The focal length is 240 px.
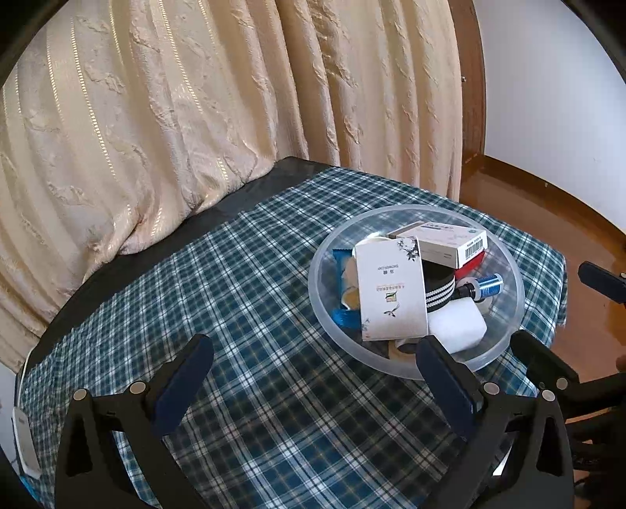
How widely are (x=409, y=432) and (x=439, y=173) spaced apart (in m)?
1.24

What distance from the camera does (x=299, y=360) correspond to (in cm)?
20.9

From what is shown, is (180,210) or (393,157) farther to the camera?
(393,157)

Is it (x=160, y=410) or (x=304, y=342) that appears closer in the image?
(x=160, y=410)

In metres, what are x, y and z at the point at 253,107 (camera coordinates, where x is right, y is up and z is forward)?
(-0.140, 0.370, 0.468)

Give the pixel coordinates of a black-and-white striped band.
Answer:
[440, 292]

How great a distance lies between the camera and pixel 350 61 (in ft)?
1.69

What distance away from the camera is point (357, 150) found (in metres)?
0.68

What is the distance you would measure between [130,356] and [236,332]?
172 mm

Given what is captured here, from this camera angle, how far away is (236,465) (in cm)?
14.1

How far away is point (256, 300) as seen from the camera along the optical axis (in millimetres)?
272

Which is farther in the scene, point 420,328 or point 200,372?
point 420,328

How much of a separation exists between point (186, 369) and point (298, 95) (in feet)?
2.16

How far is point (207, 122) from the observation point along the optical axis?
1.390ft

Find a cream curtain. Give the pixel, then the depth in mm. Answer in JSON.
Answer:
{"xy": [196, 98], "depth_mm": 382}

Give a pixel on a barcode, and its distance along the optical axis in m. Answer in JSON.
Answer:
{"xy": [474, 247], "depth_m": 0.196}

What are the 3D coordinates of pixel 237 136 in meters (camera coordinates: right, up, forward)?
(-0.177, 0.301, 0.489)

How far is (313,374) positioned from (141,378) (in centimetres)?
21.5

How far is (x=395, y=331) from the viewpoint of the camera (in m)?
0.19

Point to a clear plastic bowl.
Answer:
(509, 341)

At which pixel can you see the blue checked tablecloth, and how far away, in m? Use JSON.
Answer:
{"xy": [243, 298], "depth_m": 0.279}

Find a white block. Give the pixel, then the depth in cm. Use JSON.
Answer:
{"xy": [458, 327], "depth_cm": 17.0}

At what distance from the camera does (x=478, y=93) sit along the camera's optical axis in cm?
132.0
